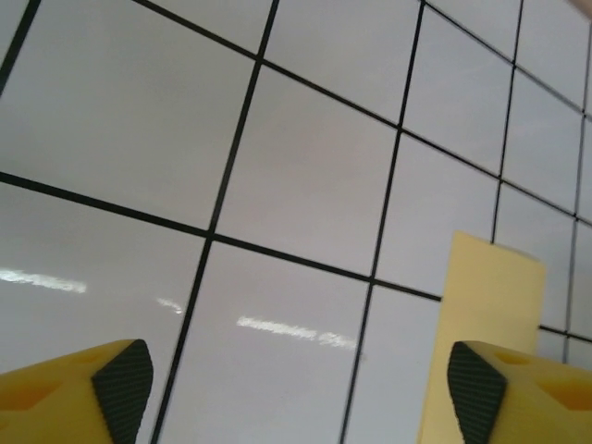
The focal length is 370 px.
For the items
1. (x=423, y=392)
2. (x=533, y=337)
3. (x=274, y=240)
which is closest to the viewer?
(x=274, y=240)

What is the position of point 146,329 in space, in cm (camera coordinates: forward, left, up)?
(16.4, 6.7, -4.8)

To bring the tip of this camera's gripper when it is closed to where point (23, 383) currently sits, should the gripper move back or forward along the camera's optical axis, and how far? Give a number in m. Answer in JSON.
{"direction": "back", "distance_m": 0.022}

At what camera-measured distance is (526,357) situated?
7.9 cm

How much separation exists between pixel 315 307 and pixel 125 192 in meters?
0.11

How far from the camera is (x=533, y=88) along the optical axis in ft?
0.99

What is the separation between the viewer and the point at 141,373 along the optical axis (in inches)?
3.56

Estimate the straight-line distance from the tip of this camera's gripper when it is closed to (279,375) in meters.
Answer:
0.10

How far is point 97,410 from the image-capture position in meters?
0.07

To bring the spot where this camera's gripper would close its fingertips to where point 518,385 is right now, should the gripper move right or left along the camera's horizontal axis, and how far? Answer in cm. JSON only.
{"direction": "right", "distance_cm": 4.1}

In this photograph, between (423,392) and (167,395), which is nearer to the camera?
(167,395)

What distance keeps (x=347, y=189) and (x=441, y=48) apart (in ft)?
0.45

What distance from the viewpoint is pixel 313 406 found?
195mm

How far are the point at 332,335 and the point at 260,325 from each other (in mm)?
43

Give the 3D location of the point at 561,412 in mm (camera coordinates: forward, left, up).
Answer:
(60, -44, -31)

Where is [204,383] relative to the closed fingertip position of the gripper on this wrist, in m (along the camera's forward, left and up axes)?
(0.079, 0.044, -0.041)

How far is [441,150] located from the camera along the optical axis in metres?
0.25

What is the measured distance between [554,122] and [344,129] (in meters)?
0.22

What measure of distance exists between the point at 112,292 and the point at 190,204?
5.2cm

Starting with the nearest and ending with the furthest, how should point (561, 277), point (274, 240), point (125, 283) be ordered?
point (125, 283)
point (274, 240)
point (561, 277)

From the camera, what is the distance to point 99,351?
3.25 inches

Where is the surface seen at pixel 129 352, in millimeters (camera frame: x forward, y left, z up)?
(85, 38, -30)

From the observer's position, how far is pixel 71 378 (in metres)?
0.07

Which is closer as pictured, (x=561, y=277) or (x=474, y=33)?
(x=474, y=33)

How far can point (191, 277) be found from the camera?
0.17 metres

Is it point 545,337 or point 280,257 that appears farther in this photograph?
point 545,337

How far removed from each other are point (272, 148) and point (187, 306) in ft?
0.30
